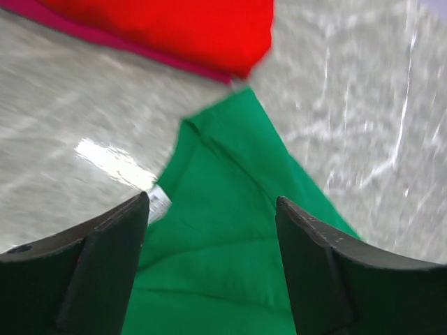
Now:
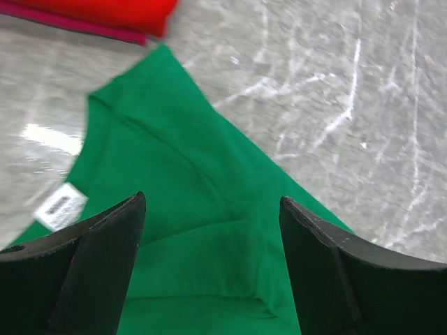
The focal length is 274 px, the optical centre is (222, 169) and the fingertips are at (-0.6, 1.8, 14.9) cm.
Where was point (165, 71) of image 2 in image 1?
[248, 108]
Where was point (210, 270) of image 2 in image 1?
[261, 280]
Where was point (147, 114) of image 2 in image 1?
[228, 139]
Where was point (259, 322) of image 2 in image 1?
out of view
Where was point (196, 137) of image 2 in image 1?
[265, 163]
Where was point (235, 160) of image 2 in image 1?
[295, 187]
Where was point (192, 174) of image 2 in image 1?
[256, 194]
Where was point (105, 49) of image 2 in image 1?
[198, 85]
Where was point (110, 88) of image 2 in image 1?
[200, 116]
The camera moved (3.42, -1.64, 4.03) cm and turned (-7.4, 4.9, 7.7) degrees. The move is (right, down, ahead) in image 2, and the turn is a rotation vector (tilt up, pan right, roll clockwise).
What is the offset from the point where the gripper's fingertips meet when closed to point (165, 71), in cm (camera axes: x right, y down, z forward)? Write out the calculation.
In image 1: (248, 108)
Lens distortion: small
Without the rotation = (248, 108) rotated by (7.4, -4.9, -7.7) degrees = (214, 68)
Disparity in x = 214 - 165 = 49 px
Pixels from centre = 214 - 222 = -8 px
Depth = (focal length × move right - pixels from centre × move ahead) / disparity = (274 × 3.42 - (-8) × 4.03) / 49 = (937.08 - (-32.24)) / 49 = 969.32 / 49 = 19.8 cm
Right of the camera = (x - centre x) × depth / focal length = (165 - 222) × 19.8 / 274 = -4.1 cm
Down from the camera = (y - centre y) × depth / focal length = (71 - 169) × 19.8 / 274 = -7.1 cm
Offset = (right, down, depth) - fingertips = (-4.1, -7.1, 19.8) - (-0.6, 1.8, 14.9) = (-3.5, -8.9, 4.9) cm
If I closed now, would that point be between the fingertips? no
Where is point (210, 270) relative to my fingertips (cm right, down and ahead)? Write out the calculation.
In image 1: (261, 280)
Lens distortion: small
Without the rotation = (261, 280) rotated by (7.4, -4.9, -7.7) degrees = (248, 236)
Disparity in x = 248 - 210 = 38 px
Pixels from centre = 248 - 222 = 26 px
Depth = (focal length × move right - pixels from centre × move ahead) / disparity = (274 × 3.42 - 26 × 4.03) / 38 = (937.08 - 104.78) / 38 = 832.3 / 38 = 21.9 cm
Right of the camera = (x - centre x) × depth / focal length = (210 - 222) × 21.9 / 274 = -1.0 cm
Down from the camera = (y - centre y) × depth / focal length = (270 - 169) × 21.9 / 274 = 8.1 cm
Offset = (right, down, depth) - fingertips = (-1.0, 8.1, 21.9) - (-0.6, 1.8, 14.9) = (-0.4, 6.3, 7.0) cm
If I closed now, would that point be between the fingertips? no
